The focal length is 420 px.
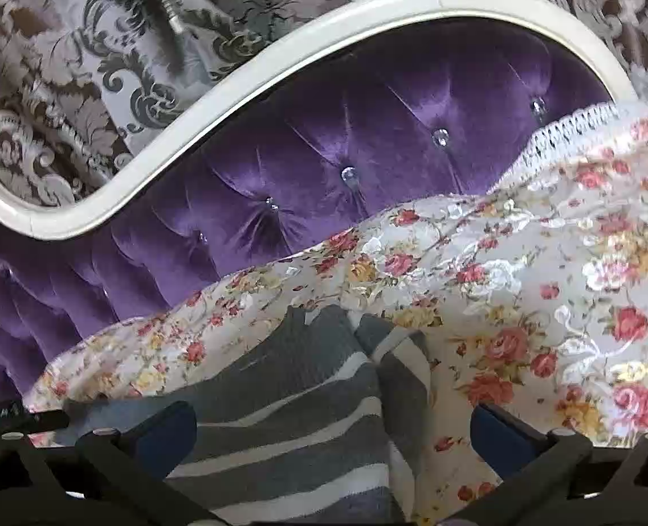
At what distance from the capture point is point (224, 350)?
1.130 feet

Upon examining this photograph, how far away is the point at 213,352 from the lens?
35.3 centimetres

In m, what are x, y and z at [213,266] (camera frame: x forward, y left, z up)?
(0.464, 0.123, -0.003)

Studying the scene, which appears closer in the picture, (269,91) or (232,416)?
(232,416)

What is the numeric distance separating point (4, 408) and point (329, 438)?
226 millimetres

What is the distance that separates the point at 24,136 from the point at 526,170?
0.613 meters

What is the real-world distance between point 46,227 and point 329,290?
0.461 meters

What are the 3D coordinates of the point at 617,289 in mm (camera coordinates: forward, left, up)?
(197, -164, -11)

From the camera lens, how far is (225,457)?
22.2 centimetres

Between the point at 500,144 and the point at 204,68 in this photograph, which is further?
the point at 204,68

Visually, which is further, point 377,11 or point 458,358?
point 377,11

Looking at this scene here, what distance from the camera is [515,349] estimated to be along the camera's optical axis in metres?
0.205

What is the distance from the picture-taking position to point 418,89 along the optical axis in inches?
13.78

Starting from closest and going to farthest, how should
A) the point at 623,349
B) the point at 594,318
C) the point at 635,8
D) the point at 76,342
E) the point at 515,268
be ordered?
the point at 623,349 → the point at 594,318 → the point at 515,268 → the point at 635,8 → the point at 76,342

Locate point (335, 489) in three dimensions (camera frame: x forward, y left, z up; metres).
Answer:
(0.164, -0.005, -0.097)

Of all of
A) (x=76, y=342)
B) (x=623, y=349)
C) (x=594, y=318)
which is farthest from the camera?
(x=76, y=342)

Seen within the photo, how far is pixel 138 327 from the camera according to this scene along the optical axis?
1.589 ft

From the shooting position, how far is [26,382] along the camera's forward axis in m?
0.575

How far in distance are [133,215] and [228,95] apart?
18.6 centimetres

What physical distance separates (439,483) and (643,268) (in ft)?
0.556

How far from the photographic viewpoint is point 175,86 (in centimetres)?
41.2

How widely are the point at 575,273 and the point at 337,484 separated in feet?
0.596

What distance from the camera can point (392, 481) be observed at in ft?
0.525
